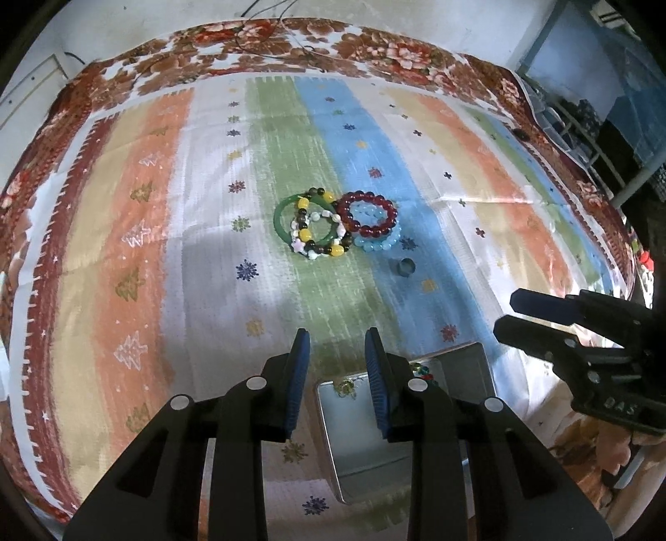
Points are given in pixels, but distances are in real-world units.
[request] How far does the point at (x=257, y=112) sit from the point at (x=447, y=133)?
[reply] Just about 39.9 cm.
[request] How much extra distance from the camera does the point at (x=189, y=111) have compared with the point at (x=217, y=328)?
[reply] Roughly 12.7 cm.
[request] Say which is nearer to the lens: the point at (x=447, y=133) or the point at (x=344, y=182).
[reply] It looks like the point at (x=344, y=182) is nearer.
[request] How much distance lies between the point at (x=514, y=196) and the point at (x=344, y=182), point to point?
[reply] Straight line: 38.0 cm.
